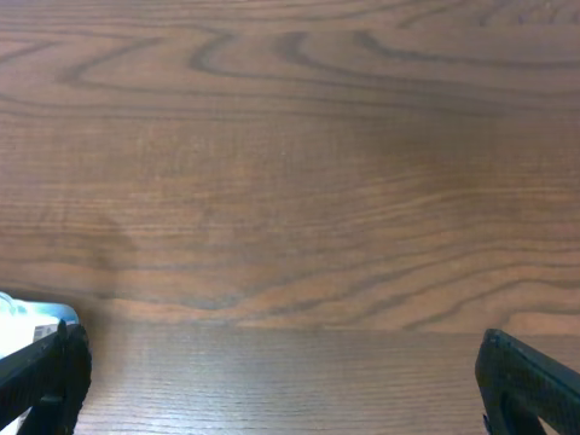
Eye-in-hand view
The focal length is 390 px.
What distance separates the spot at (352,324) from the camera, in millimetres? 328 mm
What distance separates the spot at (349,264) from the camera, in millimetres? 340 mm
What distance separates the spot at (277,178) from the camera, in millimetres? 362 mm
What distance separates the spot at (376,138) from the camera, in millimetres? 364 mm
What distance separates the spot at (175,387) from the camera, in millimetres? 327 mm
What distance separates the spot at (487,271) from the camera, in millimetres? 331 mm
